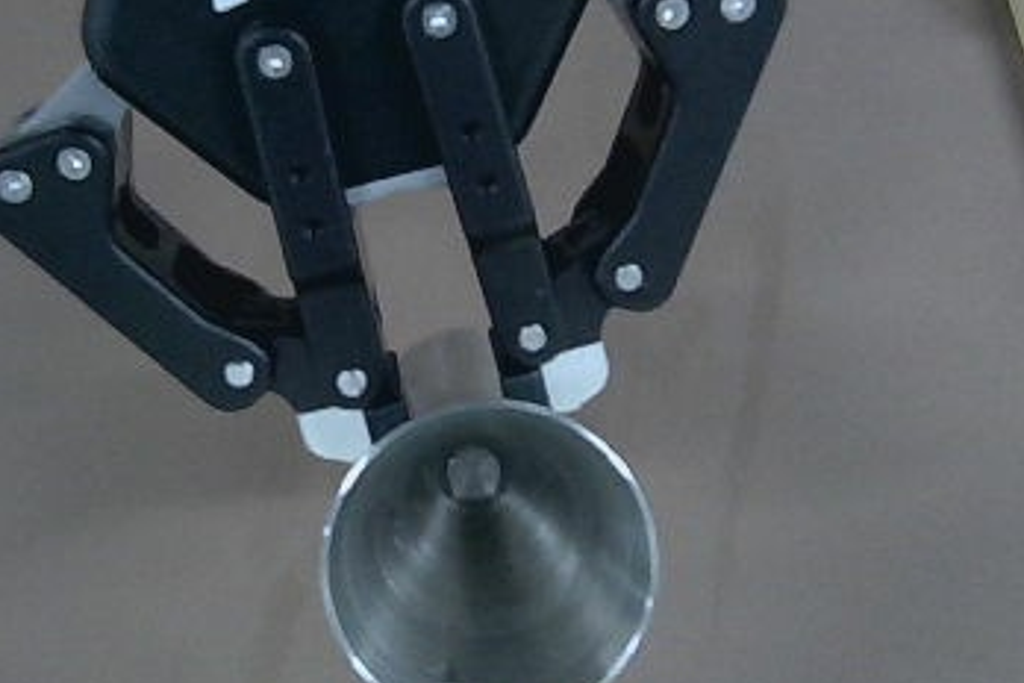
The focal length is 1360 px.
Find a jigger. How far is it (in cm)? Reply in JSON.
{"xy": [492, 563], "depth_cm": 22.6}
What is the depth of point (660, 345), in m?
0.40
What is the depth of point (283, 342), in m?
0.23
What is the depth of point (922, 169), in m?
0.41
